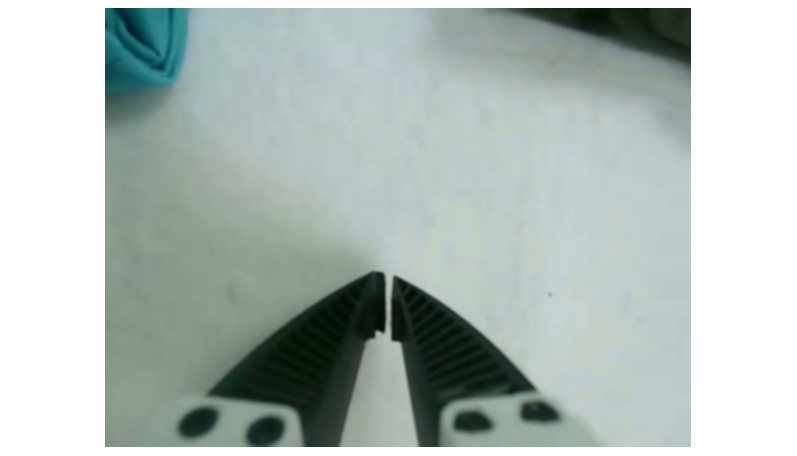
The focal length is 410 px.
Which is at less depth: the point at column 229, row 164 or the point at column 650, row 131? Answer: the point at column 229, row 164
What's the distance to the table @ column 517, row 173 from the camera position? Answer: approx. 5.8 inches
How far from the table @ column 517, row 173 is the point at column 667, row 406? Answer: approx. 4.0 inches
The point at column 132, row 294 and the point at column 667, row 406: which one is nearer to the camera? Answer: the point at column 132, row 294
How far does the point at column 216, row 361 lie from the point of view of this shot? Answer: approx. 5.1 inches
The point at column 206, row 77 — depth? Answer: approx. 5.3 inches
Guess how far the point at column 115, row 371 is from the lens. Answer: approx. 4.9 inches
